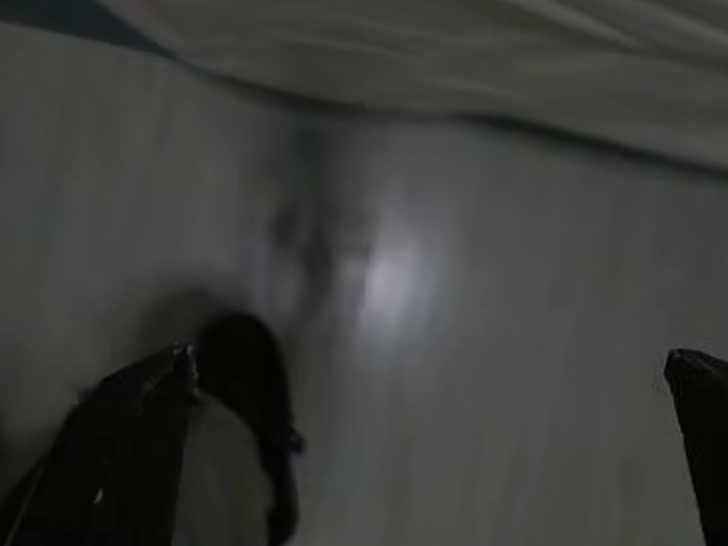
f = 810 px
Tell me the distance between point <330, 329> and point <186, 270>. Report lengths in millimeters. 122 millimeters
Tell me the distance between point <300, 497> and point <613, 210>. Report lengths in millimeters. 349 millimeters
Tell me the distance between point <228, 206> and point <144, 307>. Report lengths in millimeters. 102 millimeters
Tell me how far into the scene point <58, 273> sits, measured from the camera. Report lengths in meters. 0.622 meters
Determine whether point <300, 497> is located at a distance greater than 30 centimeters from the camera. yep
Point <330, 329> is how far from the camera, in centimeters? 64.7 centimeters
